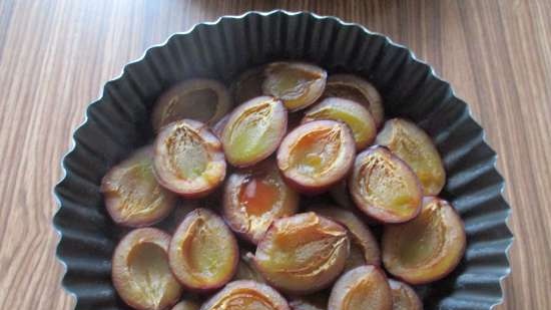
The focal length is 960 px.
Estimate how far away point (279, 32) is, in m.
0.54
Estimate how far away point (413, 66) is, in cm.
53.2
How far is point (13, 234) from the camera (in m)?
0.53
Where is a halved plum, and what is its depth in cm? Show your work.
Location: (303, 253)
Endpoints: (256, 266), (349, 239)
Span in pixels = sqrt((349 - 256)^2 + (266 - 239)^2) = 97 px
Physical span ≈ 4.9 cm
Depth = focal length * physical span / span in pixels = 960 * 4.9 / 97 = 48.5 cm
